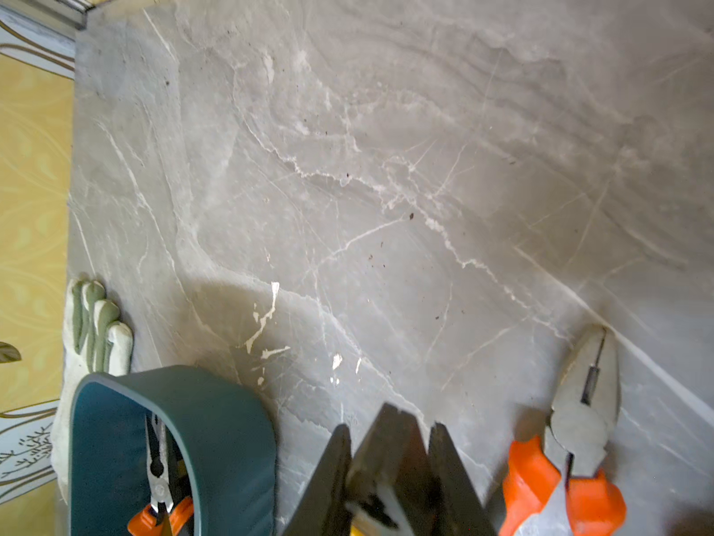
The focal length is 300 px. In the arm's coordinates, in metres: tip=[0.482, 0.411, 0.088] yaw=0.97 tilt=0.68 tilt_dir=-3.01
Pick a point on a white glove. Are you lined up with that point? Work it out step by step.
White glove: pixel (96, 337)
Going straight down, the gripper lands at: (453, 373)
Gap right in the image ≈ -0.377 m
Gap up in the image ≈ -0.015 m (as if seen from straight overhead; perspective puts the point's pixel above the landing spot)
Image right, in the arm's axes = (cos(yaw), sin(yaw)) = (cos(0.97), sin(0.97)) = (0.565, 0.825)
Image up, in the arm's axes = (-sin(yaw), cos(yaw)) = (-0.825, 0.565)
Move = gap right × image right + gap up × image up = -0.377 × (0.565, 0.825) + (-0.015) × (-0.825, 0.565) = (-0.201, -0.320) m
Target = tip + move = (0.482, 0.411) + (-0.201, -0.320) = (0.281, 0.091) m
Distance to move = √((-0.201)² + (-0.320)²) = 0.378 m
Lined up (within 0.02 m)? 0.378 ≥ 0.02, so no
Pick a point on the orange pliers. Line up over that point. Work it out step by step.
Orange pliers: pixel (569, 453)
Going straight down, the gripper lands at: (453, 373)
Gap right in the image ≈ 0.053 m
Gap up in the image ≈ -0.021 m
Image right, in the arm's axes = (cos(yaw), sin(yaw)) = (cos(0.97), sin(0.97)) = (0.565, 0.825)
Image up, in the arm's axes = (-sin(yaw), cos(yaw)) = (-0.825, 0.565)
Move = gap right × image right + gap up × image up = 0.053 × (0.565, 0.825) + (-0.021) × (-0.825, 0.565) = (0.047, 0.032) m
Target = tip + move = (0.482, 0.411) + (0.047, 0.032) = (0.529, 0.443) m
Distance to move = √(0.047² + 0.032²) = 0.057 m
Lined up before moving (within 0.02 m)? 0.057 ≥ 0.02, so no
